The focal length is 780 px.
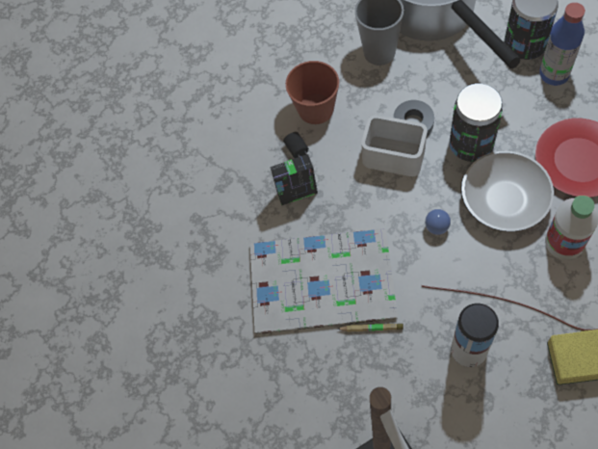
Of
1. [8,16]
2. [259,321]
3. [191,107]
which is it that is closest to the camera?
[259,321]

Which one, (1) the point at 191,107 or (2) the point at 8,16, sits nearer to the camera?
(1) the point at 191,107

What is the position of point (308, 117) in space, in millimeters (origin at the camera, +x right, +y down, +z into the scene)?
(16, -178, 1291)

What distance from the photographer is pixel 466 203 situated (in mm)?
1190

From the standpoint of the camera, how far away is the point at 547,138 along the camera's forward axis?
124.8 cm

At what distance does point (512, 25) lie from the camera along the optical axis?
1277 millimetres

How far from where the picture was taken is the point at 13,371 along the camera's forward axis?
1185 millimetres

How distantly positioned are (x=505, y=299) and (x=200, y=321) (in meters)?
0.458

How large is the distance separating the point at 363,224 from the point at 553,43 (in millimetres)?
418

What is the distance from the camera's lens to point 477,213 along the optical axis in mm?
1199

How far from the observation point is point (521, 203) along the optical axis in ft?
3.978

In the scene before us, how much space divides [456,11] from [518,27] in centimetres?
10.5

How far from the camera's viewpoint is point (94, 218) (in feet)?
4.208

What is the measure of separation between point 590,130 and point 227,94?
2.012 feet

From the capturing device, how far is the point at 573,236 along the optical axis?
109.6cm

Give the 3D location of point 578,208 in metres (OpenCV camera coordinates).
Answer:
(0.388, -0.022, 1.068)

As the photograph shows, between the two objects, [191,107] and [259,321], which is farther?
[191,107]
